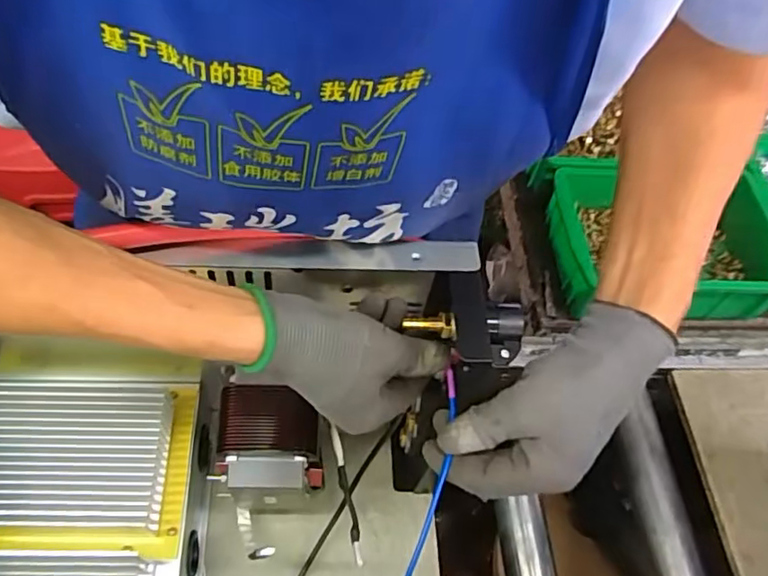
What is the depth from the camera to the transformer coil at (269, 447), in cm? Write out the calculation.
Edge pixels: (268, 386), (268, 510)
Actual size across the line of sight ≈ 11.4 cm
Size in the image = 510 - 386 = 124 px
Focal length ≈ 580 px
Depth = focal length * actual size / size in the image = 580 * 11.4 / 124 = 53.3 cm
